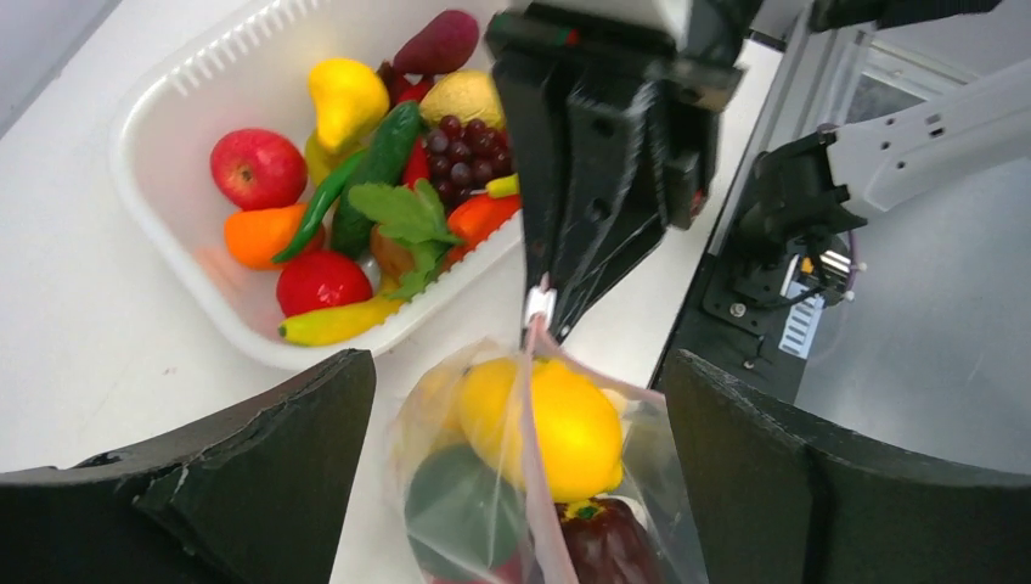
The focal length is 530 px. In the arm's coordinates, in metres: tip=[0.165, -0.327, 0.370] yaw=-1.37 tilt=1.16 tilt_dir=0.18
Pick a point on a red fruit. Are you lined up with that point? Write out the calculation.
Red fruit: at (259, 169)
Going straight down, the gripper lands at: (508, 396)
Error right in the image ≈ -0.212 m
Error up in the image ≈ 0.206 m
Image right, in the arm's axes = (cos(yaw), sin(yaw)) = (cos(-1.37), sin(-1.37)) = (0.199, -0.980)
Image up, in the arm's axes = (-sin(yaw), cos(yaw)) = (0.980, 0.199)
Move = error right · image right + error up · image up = -0.212 · (0.199, -0.980) + 0.206 · (0.980, 0.199) = (0.160, 0.249) m
New position = tip + move = (0.165, -0.327) + (0.160, 0.249) = (0.325, -0.078) m
Length of the move = √(0.160² + 0.249²) = 0.296 m
Lined up (within 0.02 m)? 0.296 ≥ 0.02, so no
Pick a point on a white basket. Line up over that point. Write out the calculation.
White basket: at (226, 85)
Going straight down, the gripper lands at: (508, 396)
Error right in the image ≈ -0.234 m
Error up in the image ≈ 0.265 m
Image right, in the arm's axes = (cos(yaw), sin(yaw)) = (cos(-1.37), sin(-1.37)) = (0.199, -0.980)
Image up, in the arm's axes = (-sin(yaw), cos(yaw)) = (0.980, 0.199)
Move = error right · image right + error up · image up = -0.234 · (0.199, -0.980) + 0.265 · (0.980, 0.199) = (0.213, 0.282) m
New position = tip + move = (0.165, -0.327) + (0.213, 0.282) = (0.378, -0.045) m
Length of the move = √(0.213² + 0.282²) = 0.353 m
Already lined up (within 0.02 m)? 0.353 ≥ 0.02, so no
